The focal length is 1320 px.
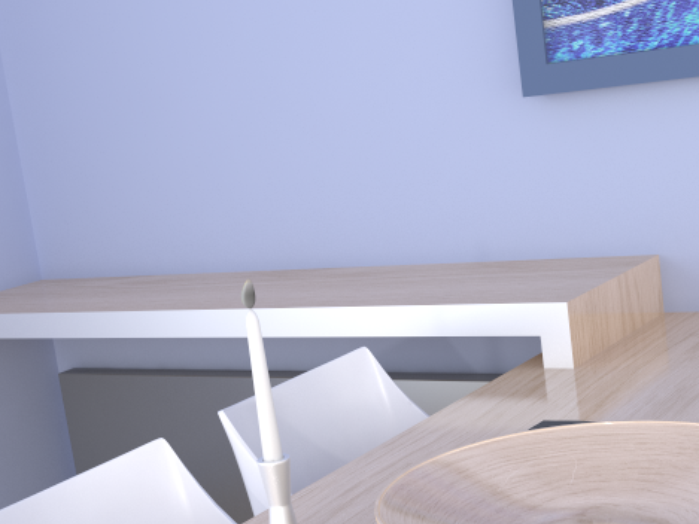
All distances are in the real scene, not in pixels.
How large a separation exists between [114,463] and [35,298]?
152cm

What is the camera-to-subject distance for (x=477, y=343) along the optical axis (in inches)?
119

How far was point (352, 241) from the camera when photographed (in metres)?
3.15

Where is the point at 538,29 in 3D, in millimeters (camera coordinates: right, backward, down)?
(383, -2712, -471)

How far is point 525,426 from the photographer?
2.05m

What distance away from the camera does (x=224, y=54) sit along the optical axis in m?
3.25

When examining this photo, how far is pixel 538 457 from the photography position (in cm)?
168

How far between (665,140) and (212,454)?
56.7 inches

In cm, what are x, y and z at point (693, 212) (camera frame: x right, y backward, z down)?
(69, -268, -10)

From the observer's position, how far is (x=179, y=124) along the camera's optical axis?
3367 mm

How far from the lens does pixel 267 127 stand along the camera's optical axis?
322cm

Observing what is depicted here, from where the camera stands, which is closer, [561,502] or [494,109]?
[561,502]

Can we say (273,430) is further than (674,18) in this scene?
No

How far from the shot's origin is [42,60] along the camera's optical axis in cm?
358

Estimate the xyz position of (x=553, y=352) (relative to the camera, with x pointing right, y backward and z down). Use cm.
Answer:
(37, -239, 16)

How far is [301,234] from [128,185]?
0.56 meters

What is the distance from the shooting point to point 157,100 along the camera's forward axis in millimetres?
3391

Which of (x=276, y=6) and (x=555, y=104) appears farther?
(x=276, y=6)

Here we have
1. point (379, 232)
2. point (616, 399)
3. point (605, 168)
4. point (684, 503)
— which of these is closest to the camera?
point (684, 503)

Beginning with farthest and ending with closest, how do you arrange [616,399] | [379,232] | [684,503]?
1. [379,232]
2. [616,399]
3. [684,503]

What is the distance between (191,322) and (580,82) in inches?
37.7

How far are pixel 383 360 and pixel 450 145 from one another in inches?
21.9

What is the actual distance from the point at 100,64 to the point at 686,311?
1655 mm
